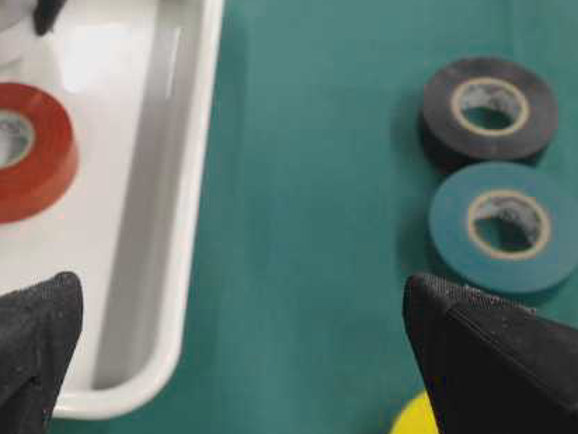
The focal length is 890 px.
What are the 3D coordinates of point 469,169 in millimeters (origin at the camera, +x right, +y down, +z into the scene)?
(84, -22, 426)

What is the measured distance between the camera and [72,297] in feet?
0.518

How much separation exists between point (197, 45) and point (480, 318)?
0.326 metres

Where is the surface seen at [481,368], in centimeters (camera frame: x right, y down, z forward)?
(2.7, 2.2, 12.8)

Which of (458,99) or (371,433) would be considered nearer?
(371,433)

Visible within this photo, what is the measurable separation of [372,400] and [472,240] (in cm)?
8.5

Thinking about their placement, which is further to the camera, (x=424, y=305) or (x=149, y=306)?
(x=149, y=306)

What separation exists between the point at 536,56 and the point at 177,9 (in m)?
0.197

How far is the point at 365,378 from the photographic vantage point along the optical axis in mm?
381

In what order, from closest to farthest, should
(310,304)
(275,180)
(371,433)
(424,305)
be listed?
(424,305) → (371,433) → (310,304) → (275,180)

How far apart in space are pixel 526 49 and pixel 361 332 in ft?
0.646

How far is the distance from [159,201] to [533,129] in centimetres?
18.3

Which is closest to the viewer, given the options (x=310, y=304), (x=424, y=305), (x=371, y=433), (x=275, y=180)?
(x=424, y=305)

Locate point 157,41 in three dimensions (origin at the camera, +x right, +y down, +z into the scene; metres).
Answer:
(-0.071, -0.096, 0.488)

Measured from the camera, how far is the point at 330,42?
49.2 cm

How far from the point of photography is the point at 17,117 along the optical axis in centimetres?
42.7

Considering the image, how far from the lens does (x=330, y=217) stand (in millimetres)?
428

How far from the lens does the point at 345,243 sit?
1.376ft

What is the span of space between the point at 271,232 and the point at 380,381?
88 millimetres

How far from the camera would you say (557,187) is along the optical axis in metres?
0.421

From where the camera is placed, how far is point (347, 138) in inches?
17.90

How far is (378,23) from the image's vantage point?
50.0cm

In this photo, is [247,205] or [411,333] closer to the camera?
[411,333]
